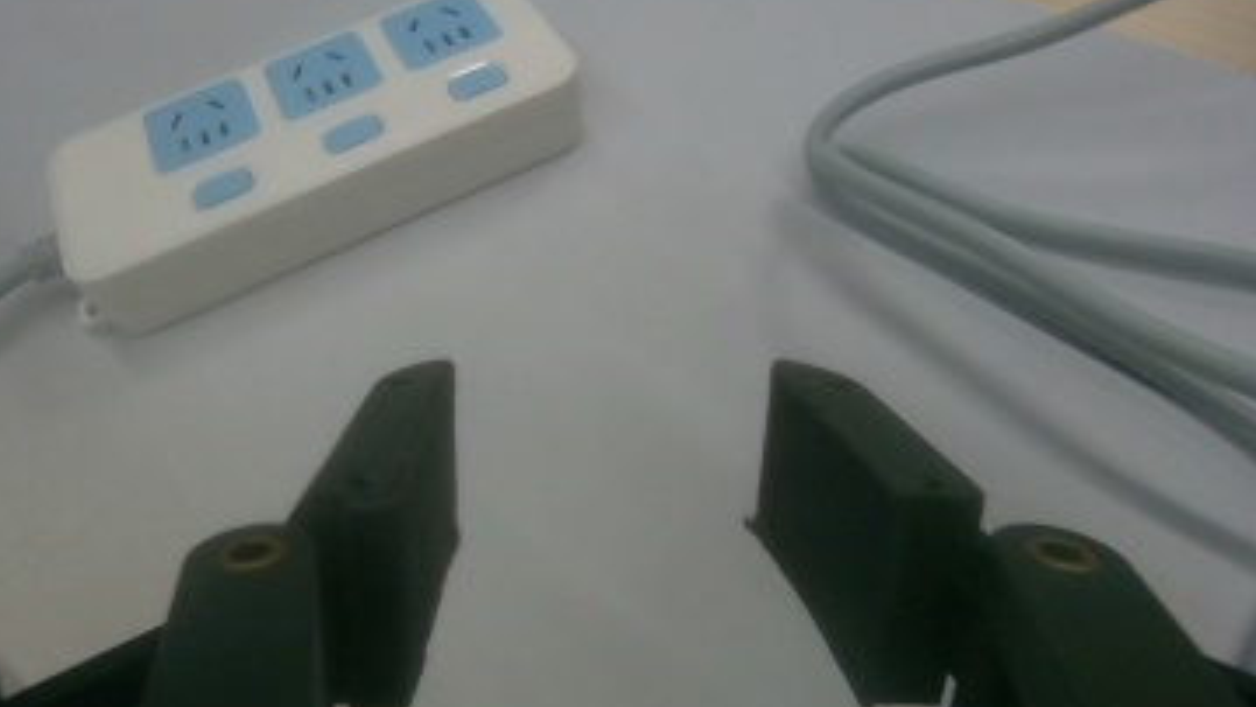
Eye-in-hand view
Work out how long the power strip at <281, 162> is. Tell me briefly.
Roughly 16.4 centimetres.
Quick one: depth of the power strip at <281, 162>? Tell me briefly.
23.0 centimetres or so.
